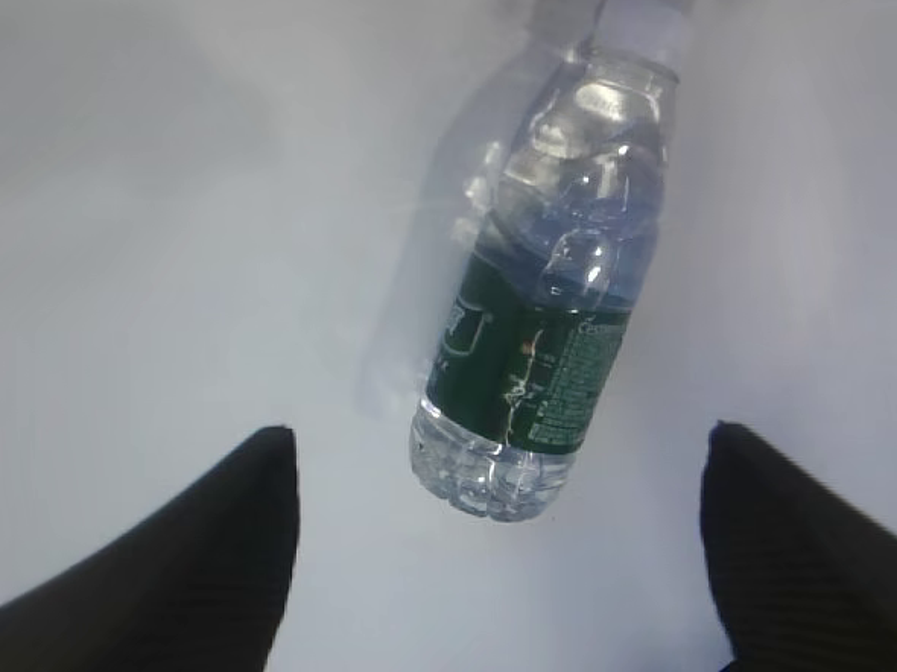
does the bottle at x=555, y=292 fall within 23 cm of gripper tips yes
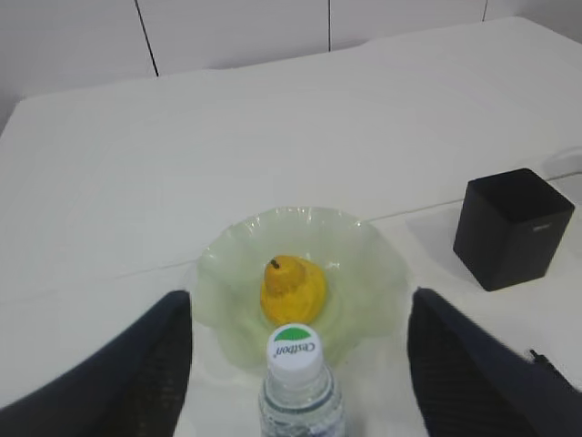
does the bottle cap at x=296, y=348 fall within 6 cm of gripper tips no
